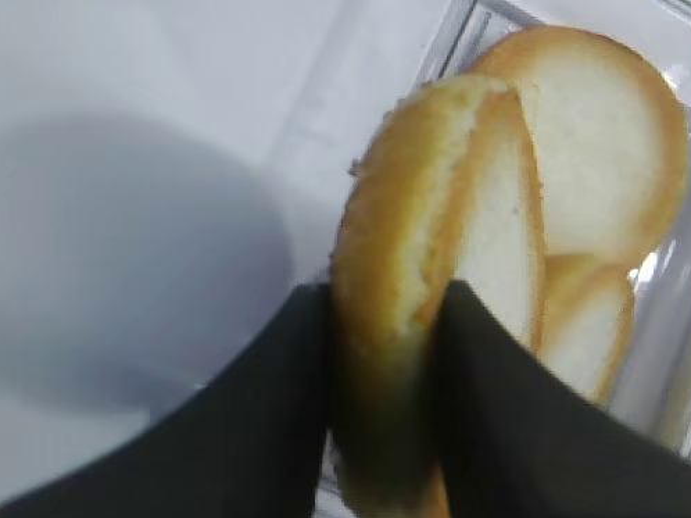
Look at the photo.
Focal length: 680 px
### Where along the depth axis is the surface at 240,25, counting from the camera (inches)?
Maybe 9.6 inches.

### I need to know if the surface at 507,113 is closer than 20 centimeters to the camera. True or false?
true

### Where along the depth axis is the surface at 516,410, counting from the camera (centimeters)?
About 7.7 centimeters.

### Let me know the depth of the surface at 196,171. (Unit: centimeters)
Its depth is about 24.4 centimeters.

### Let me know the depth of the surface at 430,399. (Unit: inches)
About 4.1 inches.

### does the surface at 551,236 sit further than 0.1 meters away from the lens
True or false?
true

